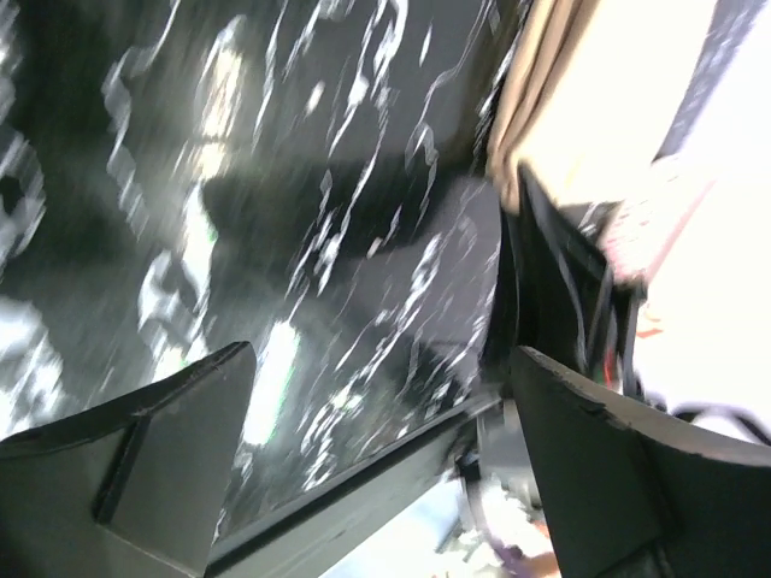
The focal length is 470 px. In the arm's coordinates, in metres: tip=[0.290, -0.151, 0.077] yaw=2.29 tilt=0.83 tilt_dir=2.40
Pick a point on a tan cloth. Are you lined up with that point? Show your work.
Tan cloth: pixel (600, 72)
Spot straight below the gripper: (250, 255)
Offset right in the picture ≈ 0.207 m
Offset up in the picture ≈ 0.026 m
Picture right, in the arm's axes = (cos(yaw), sin(yaw)) = (cos(2.29), sin(2.29)) = (-0.659, 0.752)
Picture up, in the arm's axes = (-sin(yaw), cos(yaw)) = (-0.752, -0.659)
Move = offset right * picture right + offset up * picture up = 0.207 * (-0.659, 0.752) + 0.026 * (-0.752, -0.659) = (-0.156, 0.139) m
Target = tip + move = (0.290, -0.151) + (-0.156, 0.139) = (0.134, -0.012) m
Distance to move = sqrt((-0.156)^2 + 0.139^2) = 0.209 m
Lined up (within 0.02 m)? 0.209 >= 0.02, so no
